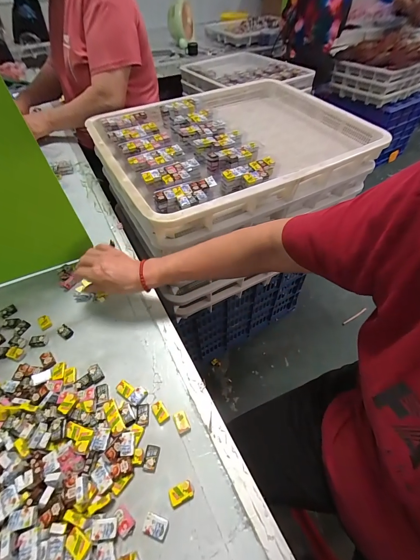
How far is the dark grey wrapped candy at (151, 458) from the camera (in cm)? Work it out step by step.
Edges: (154, 445), (148, 472)
Actual size: about 3.7 cm
Apparent size = sqrt((154 - 148)^2 + (472 - 445)^2) = 28 px
Focal length: about 250 px
Distance from the camera = focal length * actual size / apparent size = 250 * 3.7 / 28 = 33.0 cm
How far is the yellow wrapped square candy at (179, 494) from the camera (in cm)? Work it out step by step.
Edges: (169, 500), (192, 486)
Actual size: about 3.3 cm
Apparent size = sqrt((192 - 169)^2 + (500 - 486)^2) = 27 px
Distance from the camera = focal length * actual size / apparent size = 250 * 3.3 / 27 = 30.6 cm
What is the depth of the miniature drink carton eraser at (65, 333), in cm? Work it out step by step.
Edges: (59, 326), (71, 337)
Actual size: about 2.8 cm
Apparent size = sqrt((71 - 59)^2 + (337 - 326)^2) = 16 px
Distance from the camera = focal length * actual size / apparent size = 250 * 2.8 / 16 = 43.8 cm
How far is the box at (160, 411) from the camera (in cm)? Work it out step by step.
Edges: (154, 402), (165, 422)
Actual size: about 3.2 cm
Apparent size = sqrt((165 - 154)^2 + (422 - 402)^2) = 23 px
Distance from the camera = focal length * actual size / apparent size = 250 * 3.2 / 23 = 34.8 cm
